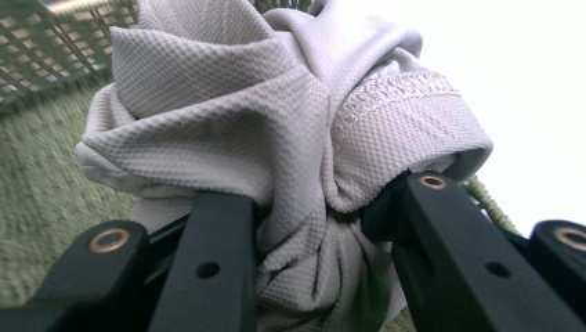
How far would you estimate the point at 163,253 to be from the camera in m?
0.074

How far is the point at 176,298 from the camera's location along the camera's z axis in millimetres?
50

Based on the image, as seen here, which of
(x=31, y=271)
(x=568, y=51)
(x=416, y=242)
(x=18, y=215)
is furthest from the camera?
(x=568, y=51)

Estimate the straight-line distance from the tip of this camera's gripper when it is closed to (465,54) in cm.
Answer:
34.2

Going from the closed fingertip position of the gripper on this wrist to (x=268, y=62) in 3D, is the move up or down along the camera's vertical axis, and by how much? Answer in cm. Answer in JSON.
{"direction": "up", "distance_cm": 2.1}

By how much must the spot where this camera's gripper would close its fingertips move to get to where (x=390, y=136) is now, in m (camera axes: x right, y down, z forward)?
(0.024, -0.004, -0.020)

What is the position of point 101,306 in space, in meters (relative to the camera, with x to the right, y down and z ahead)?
(-0.032, 0.023, 0.049)

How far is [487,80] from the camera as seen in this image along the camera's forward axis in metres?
0.346

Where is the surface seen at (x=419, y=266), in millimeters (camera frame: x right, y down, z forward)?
(32, 26, 76)

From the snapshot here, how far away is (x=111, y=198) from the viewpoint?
235 millimetres

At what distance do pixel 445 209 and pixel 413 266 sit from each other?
0.018 m

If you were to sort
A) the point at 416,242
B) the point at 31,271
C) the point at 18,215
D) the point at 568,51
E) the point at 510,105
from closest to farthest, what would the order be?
the point at 416,242 < the point at 31,271 < the point at 18,215 < the point at 510,105 < the point at 568,51

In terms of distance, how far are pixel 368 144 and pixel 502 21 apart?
42.6cm

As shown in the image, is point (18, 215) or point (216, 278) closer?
point (216, 278)

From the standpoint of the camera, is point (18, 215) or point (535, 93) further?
point (535, 93)

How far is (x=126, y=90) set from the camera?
0.084 metres

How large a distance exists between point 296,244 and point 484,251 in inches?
1.75

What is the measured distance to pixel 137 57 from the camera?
7.8cm

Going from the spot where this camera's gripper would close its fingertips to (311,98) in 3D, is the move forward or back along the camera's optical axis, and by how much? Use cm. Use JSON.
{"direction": "back", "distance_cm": 2.7}

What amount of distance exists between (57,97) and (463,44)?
42.9 centimetres

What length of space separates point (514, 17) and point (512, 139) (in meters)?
0.185

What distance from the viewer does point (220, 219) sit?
6.9 cm

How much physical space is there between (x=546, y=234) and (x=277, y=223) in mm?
61

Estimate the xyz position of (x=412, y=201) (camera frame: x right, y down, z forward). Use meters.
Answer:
(0.030, 0.009, 0.075)

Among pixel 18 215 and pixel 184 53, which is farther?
pixel 18 215

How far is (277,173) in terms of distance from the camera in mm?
76

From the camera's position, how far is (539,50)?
378mm
